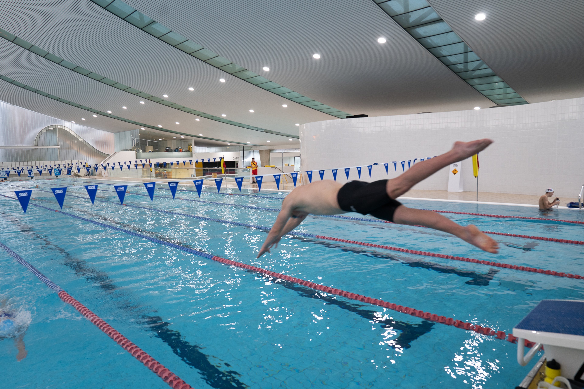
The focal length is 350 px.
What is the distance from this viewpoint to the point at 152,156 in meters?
31.0

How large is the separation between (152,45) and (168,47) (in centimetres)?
59

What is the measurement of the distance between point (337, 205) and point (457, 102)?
18473 millimetres

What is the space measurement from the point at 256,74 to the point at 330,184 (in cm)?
1444

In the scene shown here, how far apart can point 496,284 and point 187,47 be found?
13611mm

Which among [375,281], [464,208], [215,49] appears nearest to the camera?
[375,281]

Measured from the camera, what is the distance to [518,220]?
288 inches

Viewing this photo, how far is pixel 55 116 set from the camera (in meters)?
29.0

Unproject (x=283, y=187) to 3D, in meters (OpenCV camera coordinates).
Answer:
(-0.35, -0.26, 14.20)

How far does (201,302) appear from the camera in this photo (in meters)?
3.72

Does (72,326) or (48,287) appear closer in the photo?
(72,326)

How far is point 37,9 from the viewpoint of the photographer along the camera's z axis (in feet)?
38.4

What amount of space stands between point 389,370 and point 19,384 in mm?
2567

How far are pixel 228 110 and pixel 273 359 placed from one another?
69.3ft

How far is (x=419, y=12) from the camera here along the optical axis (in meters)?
9.60

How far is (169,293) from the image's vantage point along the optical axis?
3.97 meters

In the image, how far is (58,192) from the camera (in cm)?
716

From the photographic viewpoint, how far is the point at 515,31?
9.66 meters

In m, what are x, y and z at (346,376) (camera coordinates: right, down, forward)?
(0.38, 1.26, 2.44)

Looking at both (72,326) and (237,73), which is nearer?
(72,326)

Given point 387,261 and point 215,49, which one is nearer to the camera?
point 387,261

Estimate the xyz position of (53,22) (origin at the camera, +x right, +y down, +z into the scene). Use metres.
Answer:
(-8.43, -6.07, 12.47)

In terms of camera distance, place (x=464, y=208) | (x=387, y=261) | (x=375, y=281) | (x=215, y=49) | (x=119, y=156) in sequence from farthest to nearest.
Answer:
(x=119, y=156)
(x=215, y=49)
(x=464, y=208)
(x=387, y=261)
(x=375, y=281)
